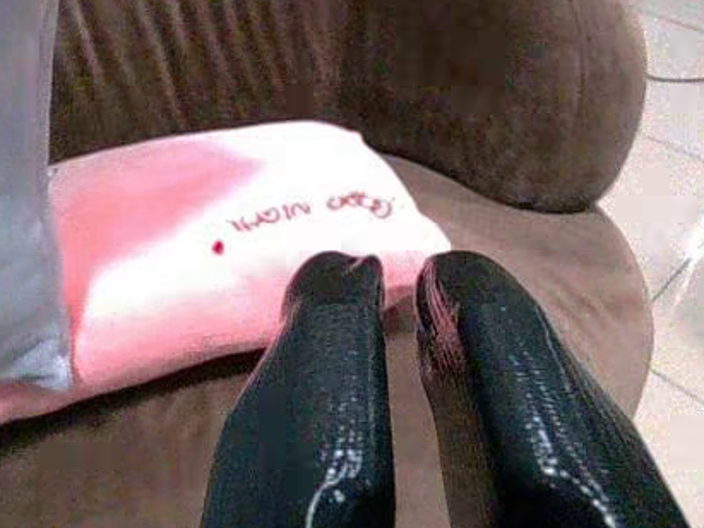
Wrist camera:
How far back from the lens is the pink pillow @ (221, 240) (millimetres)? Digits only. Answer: 488
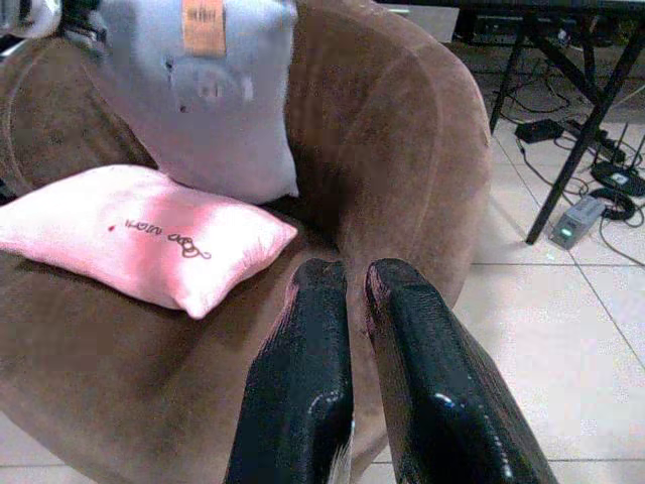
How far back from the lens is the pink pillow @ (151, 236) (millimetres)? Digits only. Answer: 533
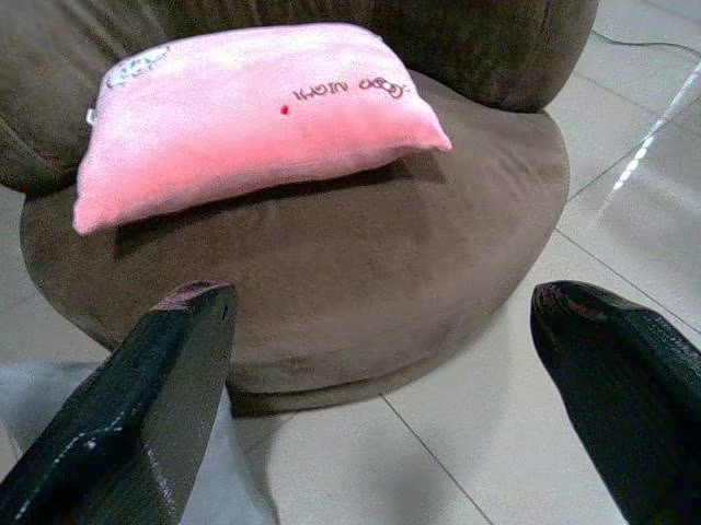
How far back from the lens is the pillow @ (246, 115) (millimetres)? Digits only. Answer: 451
